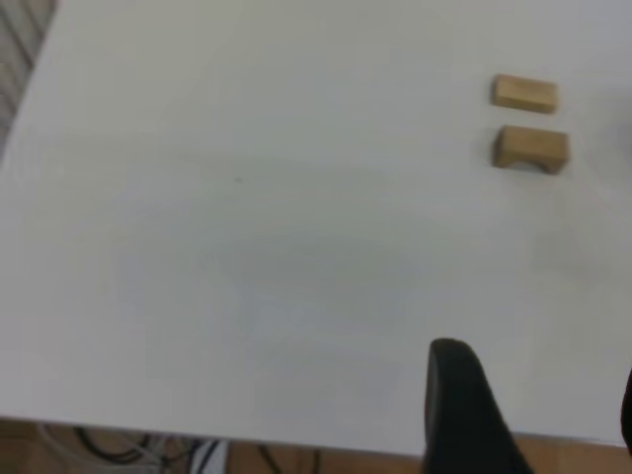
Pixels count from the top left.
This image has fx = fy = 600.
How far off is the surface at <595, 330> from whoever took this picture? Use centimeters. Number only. 49.1
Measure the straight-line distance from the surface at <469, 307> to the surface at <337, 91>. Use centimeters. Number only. 24.6
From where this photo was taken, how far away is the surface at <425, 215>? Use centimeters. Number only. 53.1
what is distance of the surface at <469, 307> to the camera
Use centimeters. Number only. 49.4
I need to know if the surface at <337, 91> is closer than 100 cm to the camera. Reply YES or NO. YES
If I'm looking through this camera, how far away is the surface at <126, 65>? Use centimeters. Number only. 58.8
